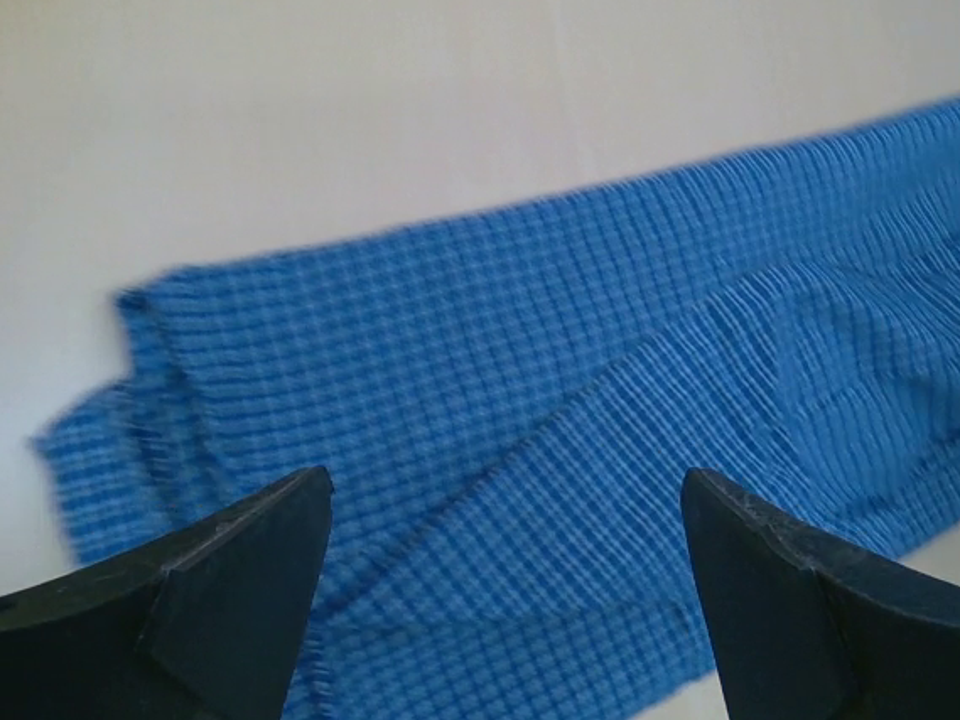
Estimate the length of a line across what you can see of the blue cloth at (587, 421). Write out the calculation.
True size ≈ 24.2 cm
Opposite edges: (538, 201), (650, 704)
Size in the image = √((650 − 538)² + (704 − 201)²) = 515 px
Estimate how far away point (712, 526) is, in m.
0.128
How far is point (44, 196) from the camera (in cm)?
24.6
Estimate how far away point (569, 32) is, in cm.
33.1
